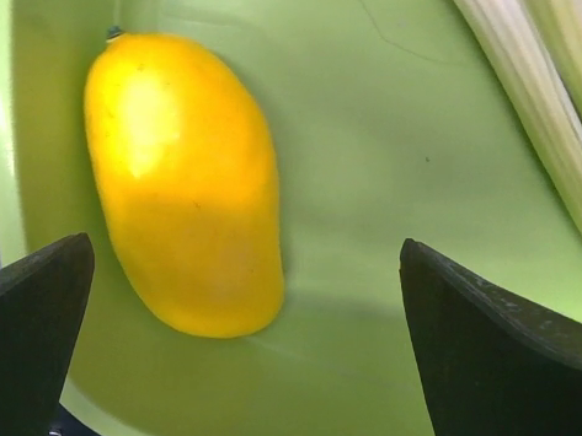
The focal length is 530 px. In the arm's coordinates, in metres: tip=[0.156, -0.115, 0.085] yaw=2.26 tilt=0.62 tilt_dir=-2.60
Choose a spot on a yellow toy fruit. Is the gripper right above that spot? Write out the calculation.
Yellow toy fruit: at (183, 186)
Spot straight below the gripper: (239, 217)
Offset right in the image: about -0.018 m
Offset up in the image: about 0.012 m
Image right, in the arm's axes = (cos(yaw), sin(yaw)) = (cos(2.26), sin(2.26)) = (-0.636, 0.772)
Image up, in the arm's axes = (-sin(yaw), cos(yaw)) = (-0.772, -0.636)
Move = offset right * image right + offset up * image up = -0.018 * (-0.636, 0.772) + 0.012 * (-0.772, -0.636) = (0.002, -0.022) m
New position = tip + move = (0.156, -0.115) + (0.002, -0.022) = (0.158, -0.137) m
Distance to move = sqrt(0.002^2 + (-0.022)^2) = 0.022 m
Lined up (within 0.02 m)? 0.022 >= 0.02, so no
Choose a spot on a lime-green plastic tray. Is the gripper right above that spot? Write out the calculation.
Lime-green plastic tray: at (363, 111)
Spot straight below the gripper: (239, 217)
Offset right in the image: about 0.053 m
Offset up in the image: about 0.029 m
Image right, in the arm's axes = (cos(yaw), sin(yaw)) = (cos(2.26), sin(2.26)) = (-0.636, 0.772)
Image up, in the arm's axes = (-sin(yaw), cos(yaw)) = (-0.772, -0.636)
Move = offset right * image right + offset up * image up = 0.053 * (-0.636, 0.772) + 0.029 * (-0.772, -0.636) = (-0.056, 0.022) m
New position = tip + move = (0.156, -0.115) + (-0.056, 0.022) = (0.100, -0.093) m
Distance to move = sqrt((-0.056)^2 + 0.022^2) = 0.060 m
Lined up (within 0.02 m)? 0.060 >= 0.02, so no
